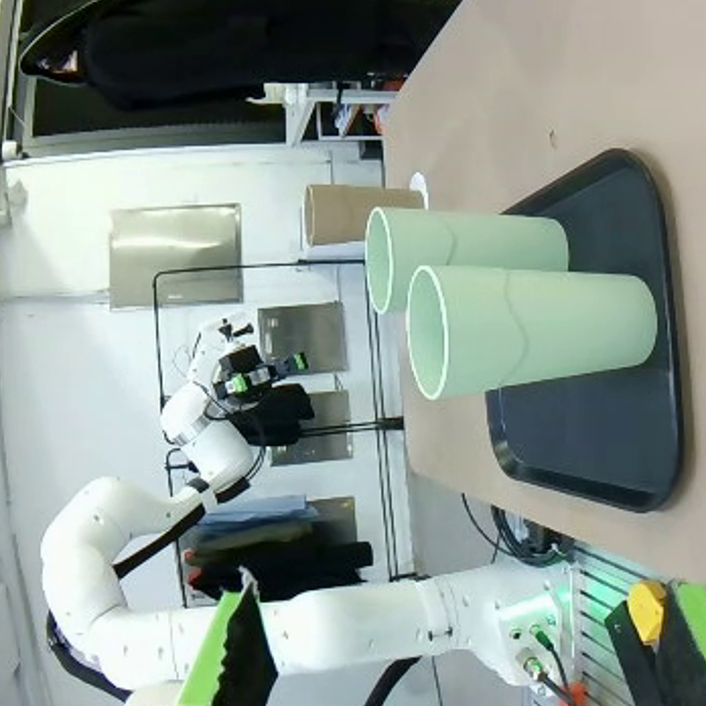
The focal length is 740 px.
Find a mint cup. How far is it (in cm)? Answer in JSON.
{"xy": [487, 327], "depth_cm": 44.5}
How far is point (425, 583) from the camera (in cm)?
98.8
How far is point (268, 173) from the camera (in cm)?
419.0
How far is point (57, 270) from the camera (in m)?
3.85
